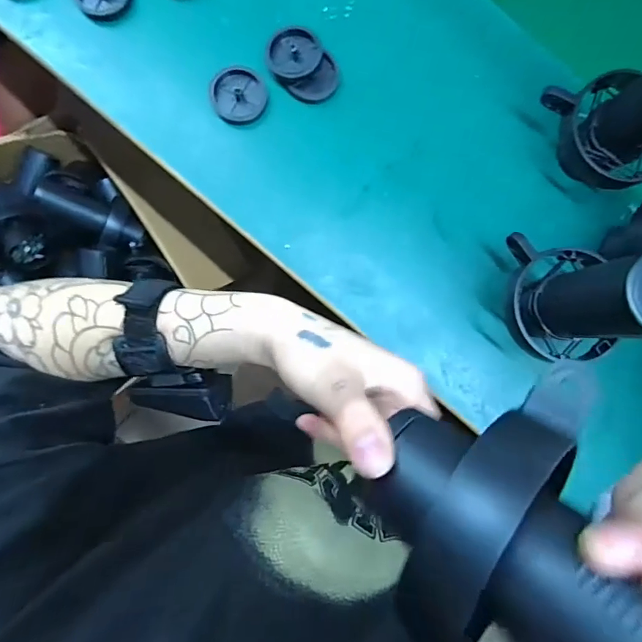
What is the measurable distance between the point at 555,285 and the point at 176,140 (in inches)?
14.42

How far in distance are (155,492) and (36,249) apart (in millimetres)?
544

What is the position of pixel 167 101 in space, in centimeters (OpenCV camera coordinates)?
(-14.7, -21.2, 42.8)

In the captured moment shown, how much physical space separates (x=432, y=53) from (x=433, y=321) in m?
0.271

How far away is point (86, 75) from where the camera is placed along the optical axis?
0.424 metres

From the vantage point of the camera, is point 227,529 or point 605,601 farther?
point 227,529

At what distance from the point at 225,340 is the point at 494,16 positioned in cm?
42.2

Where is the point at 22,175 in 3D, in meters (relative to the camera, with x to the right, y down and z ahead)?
(-0.512, -0.252, 0.784)

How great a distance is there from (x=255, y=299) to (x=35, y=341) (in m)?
0.134

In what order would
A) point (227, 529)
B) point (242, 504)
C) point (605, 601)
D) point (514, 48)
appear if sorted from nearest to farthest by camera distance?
point (605, 601) → point (227, 529) → point (242, 504) → point (514, 48)

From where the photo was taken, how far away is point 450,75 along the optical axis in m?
0.427

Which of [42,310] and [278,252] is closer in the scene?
[42,310]

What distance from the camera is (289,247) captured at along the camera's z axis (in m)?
0.421

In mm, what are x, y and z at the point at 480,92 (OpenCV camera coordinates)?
(161, -229, 424)

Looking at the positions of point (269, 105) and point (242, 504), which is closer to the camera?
point (242, 504)

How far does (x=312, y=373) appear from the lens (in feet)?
0.726

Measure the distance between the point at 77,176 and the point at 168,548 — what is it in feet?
2.540

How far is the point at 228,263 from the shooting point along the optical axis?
845 mm

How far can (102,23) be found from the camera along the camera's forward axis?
42.6cm

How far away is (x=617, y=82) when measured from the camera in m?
0.364

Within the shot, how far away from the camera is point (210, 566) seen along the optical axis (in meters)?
0.221

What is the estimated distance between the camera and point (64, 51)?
422 millimetres

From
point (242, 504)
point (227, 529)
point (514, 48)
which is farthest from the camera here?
point (514, 48)
